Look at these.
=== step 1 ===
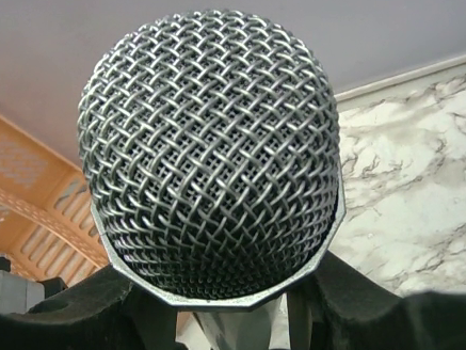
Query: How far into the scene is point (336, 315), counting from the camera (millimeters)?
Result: About 62 millimetres
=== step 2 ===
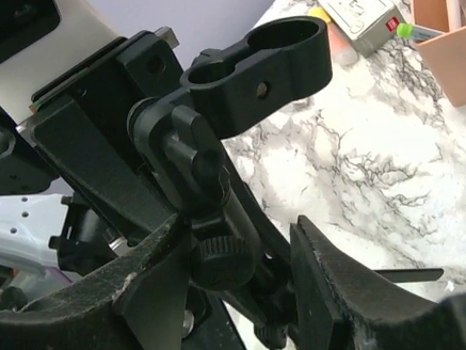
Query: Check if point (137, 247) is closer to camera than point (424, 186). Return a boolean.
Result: True
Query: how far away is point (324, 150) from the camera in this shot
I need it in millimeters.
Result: About 440 millimetres
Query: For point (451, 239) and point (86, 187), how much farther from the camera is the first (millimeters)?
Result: About 142 millimetres
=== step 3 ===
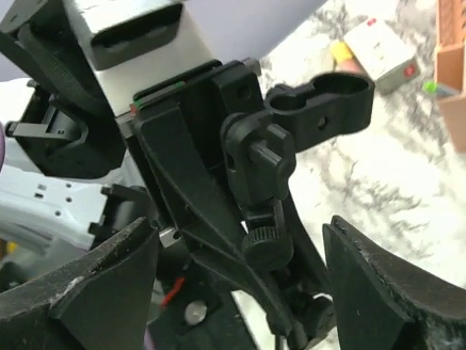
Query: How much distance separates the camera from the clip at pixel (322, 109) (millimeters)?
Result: About 170 millimetres
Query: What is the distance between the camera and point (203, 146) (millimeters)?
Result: About 207 millimetres
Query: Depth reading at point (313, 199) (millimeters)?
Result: About 502 millimetres
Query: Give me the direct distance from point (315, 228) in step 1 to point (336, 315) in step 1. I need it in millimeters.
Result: About 23 millimetres
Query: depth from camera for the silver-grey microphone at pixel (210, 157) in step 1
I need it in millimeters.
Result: About 73 millimetres
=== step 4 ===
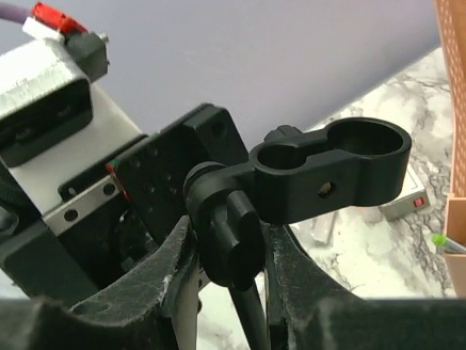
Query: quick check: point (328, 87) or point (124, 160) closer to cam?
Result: Point (124, 160)
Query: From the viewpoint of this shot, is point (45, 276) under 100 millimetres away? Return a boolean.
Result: False
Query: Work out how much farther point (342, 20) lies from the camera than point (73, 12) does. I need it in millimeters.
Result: About 109 millimetres
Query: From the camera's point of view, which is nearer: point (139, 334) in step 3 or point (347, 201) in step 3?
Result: Point (139, 334) in step 3
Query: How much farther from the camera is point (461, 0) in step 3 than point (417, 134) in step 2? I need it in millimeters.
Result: 147 millimetres
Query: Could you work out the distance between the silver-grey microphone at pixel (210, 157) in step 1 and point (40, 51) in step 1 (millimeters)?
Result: About 488 millimetres
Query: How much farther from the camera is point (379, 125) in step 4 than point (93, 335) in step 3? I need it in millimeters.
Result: 52 millimetres
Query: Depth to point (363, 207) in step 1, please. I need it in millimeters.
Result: About 492 millimetres
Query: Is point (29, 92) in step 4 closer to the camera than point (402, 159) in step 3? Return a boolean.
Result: True
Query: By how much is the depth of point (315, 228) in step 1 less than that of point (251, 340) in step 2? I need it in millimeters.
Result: 318 millimetres
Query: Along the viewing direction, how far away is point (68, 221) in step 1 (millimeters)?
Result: About 652 millimetres
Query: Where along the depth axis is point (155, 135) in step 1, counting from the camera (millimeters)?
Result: About 73 millimetres
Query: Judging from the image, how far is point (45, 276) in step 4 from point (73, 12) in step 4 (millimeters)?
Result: About 500 millimetres
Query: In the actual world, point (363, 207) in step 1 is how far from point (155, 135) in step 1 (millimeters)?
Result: About 454 millimetres
